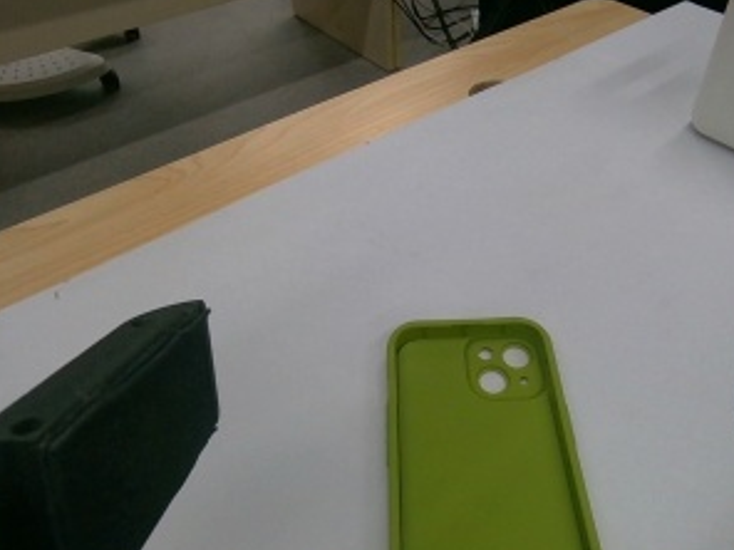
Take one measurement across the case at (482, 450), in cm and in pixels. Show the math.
Actual size ≈ 7.6 cm
Edge pixels: (387, 453), (576, 449)
Size in pixels = √((576 - 387)² + (453 - 449)²) = 189 px
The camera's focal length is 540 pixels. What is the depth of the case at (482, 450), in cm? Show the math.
Depth = focal length · actual size / size in pixels = 540 · 7.6 / 189 = 21.7 cm
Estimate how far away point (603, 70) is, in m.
0.445
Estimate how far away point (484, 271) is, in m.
0.296
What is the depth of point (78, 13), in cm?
110.5
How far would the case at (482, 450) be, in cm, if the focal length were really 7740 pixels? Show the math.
Depth = focal length · actual size / size in pixels = 7740 · 7.6 / 189 = 311.2 cm
